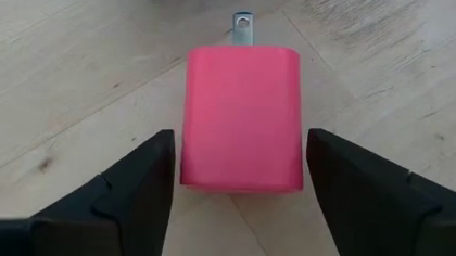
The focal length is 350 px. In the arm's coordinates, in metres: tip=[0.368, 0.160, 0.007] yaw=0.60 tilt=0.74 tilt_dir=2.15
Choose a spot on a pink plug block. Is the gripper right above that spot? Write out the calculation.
Pink plug block: pixel (243, 125)
Where the gripper would land: (239, 141)
Error right in the picture ≈ -0.001 m
Error up in the picture ≈ 0.000 m
Picture right, in the arm's axes = (cos(yaw), sin(yaw)) = (cos(0.60), sin(0.60)) = (0.825, 0.565)
Picture up, in the arm's axes = (-sin(yaw), cos(yaw)) = (-0.565, 0.825)
Move = error right × picture right + error up × picture up = -0.001 × (0.825, 0.565) + 0.000 × (-0.565, 0.825) = (-0.001, -0.001) m
New position = tip + move = (0.368, 0.160) + (-0.001, -0.001) = (0.367, 0.159) m
Distance to move = √((-0.001)² + (-0.001)²) = 0.001 m
Lined up (within 0.02 m)? 0.001 < 0.02, so yes
